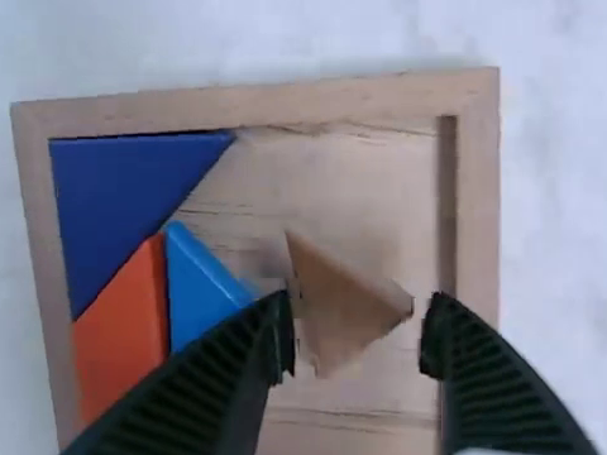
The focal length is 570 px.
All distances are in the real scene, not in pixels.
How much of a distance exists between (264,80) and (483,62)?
0.053 metres

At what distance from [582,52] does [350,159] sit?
0.184 feet

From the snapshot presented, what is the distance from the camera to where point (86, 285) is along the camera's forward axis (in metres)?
0.159

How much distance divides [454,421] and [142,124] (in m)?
0.107

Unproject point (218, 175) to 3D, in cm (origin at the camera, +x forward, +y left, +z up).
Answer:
(15.3, 2.3, 1.4)

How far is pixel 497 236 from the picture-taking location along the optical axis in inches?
5.38

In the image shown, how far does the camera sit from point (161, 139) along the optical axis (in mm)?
148

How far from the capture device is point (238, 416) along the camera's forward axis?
9.8 centimetres

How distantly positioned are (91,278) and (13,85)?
5.9 cm

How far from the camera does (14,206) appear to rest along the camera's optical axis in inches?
6.78

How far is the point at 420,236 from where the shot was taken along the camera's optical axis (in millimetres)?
142

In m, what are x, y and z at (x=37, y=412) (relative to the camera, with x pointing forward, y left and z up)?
(0.190, 0.086, -0.060)

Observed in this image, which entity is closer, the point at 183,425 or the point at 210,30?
the point at 183,425

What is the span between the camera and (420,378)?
152 millimetres

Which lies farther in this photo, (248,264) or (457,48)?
(248,264)

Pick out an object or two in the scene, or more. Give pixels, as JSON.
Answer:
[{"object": "tan wood-coloured triangle", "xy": [340, 292]}]

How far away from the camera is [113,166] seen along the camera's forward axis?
5.95 inches

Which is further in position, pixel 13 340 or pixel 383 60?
pixel 13 340
